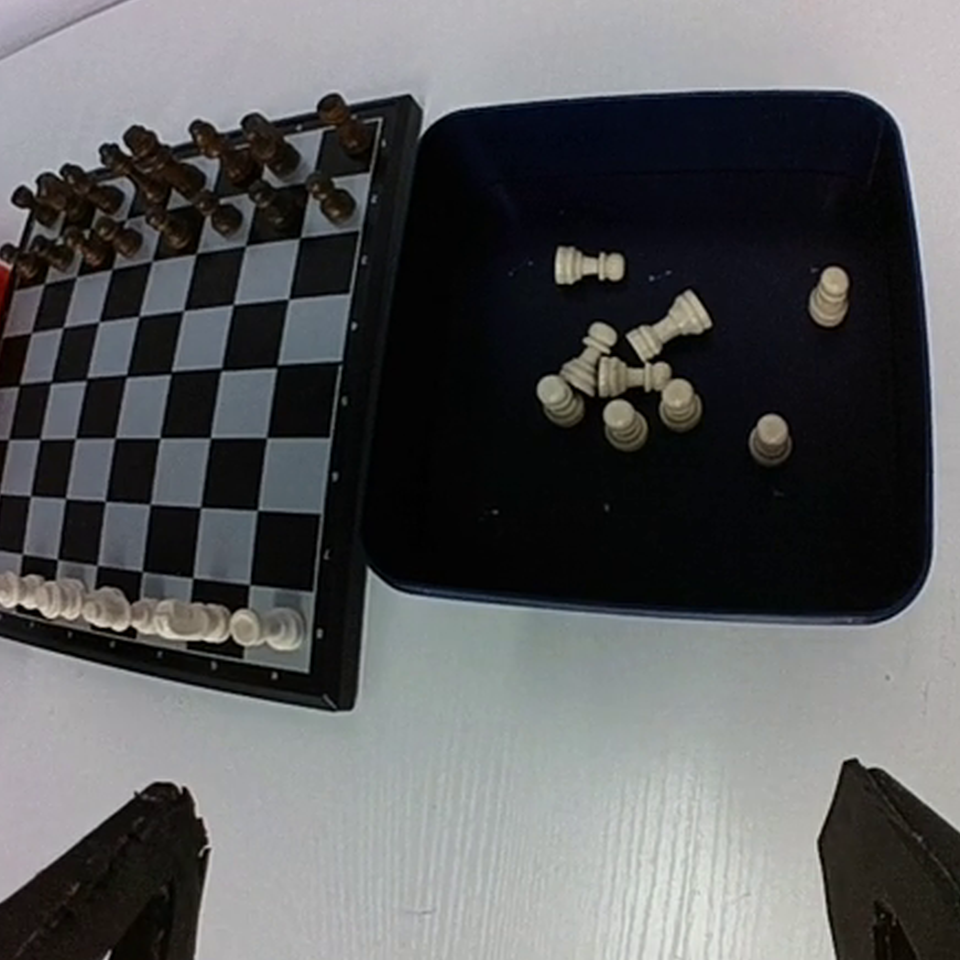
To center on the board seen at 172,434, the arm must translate left.
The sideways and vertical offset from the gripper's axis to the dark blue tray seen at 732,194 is 93 millimeters to the right and 51 millimeters up.
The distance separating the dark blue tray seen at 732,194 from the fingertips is 272 millimeters.
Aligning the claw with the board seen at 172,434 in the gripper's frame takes 158 millimeters to the left and 53 millimeters down.
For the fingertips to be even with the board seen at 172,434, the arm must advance 240 millimeters.
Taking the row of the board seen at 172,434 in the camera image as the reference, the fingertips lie below it.
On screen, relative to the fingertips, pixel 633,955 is lower.
